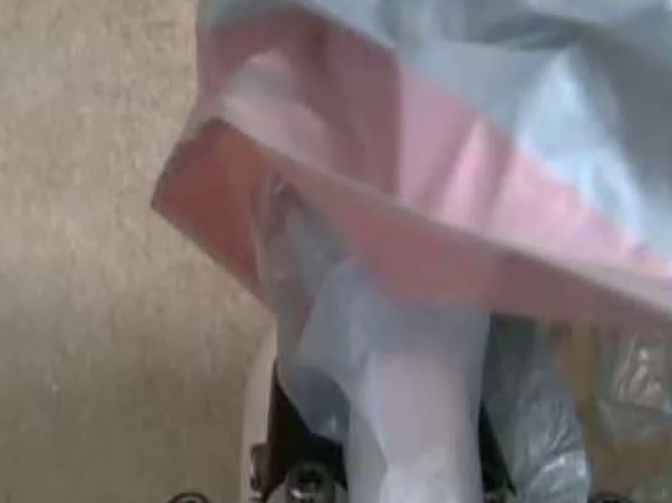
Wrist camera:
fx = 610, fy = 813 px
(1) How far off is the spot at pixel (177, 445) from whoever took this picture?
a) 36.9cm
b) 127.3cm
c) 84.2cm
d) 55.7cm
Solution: a
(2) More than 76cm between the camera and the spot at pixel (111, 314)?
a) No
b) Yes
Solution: a
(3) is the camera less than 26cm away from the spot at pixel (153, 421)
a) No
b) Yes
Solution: a
